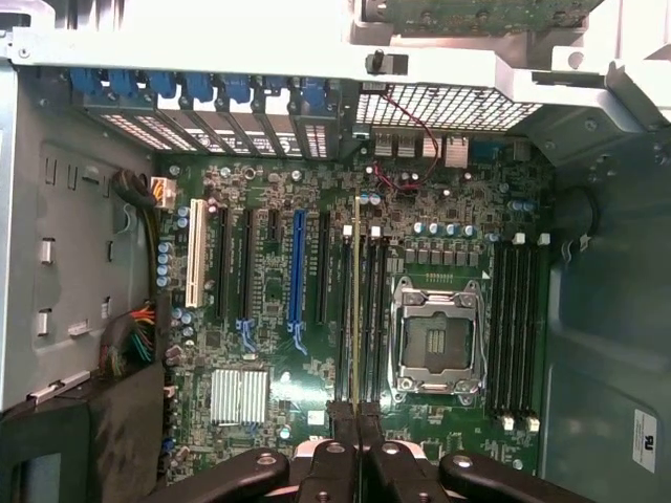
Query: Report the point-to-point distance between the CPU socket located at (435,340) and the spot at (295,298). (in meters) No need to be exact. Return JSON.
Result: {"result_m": 0.12}
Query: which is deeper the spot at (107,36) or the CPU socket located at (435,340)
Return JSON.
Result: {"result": "CPU socket located at (435,340)"}
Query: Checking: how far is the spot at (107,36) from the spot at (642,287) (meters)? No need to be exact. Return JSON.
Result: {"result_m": 0.32}
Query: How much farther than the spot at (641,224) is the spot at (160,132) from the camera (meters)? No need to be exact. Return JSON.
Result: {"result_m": 0.04}
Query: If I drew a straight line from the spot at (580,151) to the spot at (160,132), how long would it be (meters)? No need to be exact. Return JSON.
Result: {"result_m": 0.27}
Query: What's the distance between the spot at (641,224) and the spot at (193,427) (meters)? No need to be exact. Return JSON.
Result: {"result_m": 0.36}
